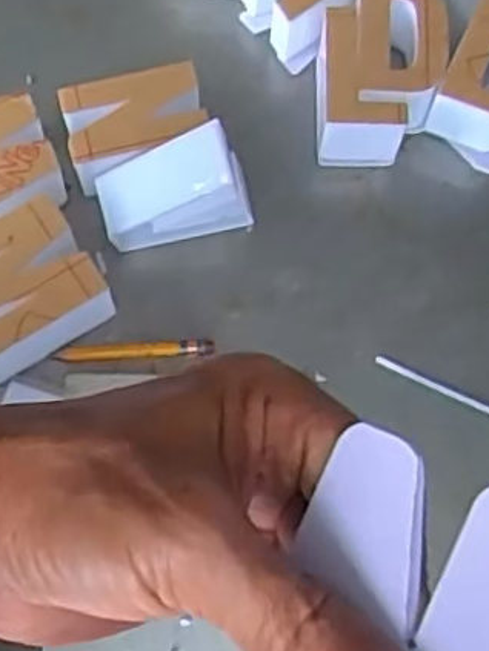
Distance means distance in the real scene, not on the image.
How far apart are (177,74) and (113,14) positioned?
0.377ft

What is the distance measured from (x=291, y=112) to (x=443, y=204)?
0.366 ft

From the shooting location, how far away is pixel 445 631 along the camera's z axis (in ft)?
0.671

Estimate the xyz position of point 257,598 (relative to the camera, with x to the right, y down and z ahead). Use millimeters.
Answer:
(3, 57, 197)

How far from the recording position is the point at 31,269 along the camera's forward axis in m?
0.501

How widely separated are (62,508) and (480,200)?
43.1 centimetres

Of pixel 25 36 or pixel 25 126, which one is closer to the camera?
pixel 25 126

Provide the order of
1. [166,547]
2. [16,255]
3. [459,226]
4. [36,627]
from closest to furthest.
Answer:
[166,547]
[36,627]
[16,255]
[459,226]

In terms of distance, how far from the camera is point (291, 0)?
559 mm

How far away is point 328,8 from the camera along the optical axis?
55.8 cm

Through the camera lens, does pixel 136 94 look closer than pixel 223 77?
Yes

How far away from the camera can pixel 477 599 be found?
20.3 centimetres

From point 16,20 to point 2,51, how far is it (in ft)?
0.081

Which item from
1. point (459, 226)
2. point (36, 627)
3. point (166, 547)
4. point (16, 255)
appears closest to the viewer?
point (166, 547)

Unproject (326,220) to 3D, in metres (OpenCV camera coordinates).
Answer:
(0.050, -0.064, 0.562)

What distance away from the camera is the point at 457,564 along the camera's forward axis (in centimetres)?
20.6

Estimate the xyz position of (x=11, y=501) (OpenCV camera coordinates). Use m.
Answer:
(-0.052, 0.039, 0.207)

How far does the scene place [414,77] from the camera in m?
0.539

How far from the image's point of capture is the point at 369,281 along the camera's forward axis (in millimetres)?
551

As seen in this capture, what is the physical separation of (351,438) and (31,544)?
0.078 metres

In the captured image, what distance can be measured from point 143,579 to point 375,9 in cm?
45.9

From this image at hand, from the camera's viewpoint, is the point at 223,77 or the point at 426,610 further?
the point at 223,77

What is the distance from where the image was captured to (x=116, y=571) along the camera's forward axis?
0.198 m
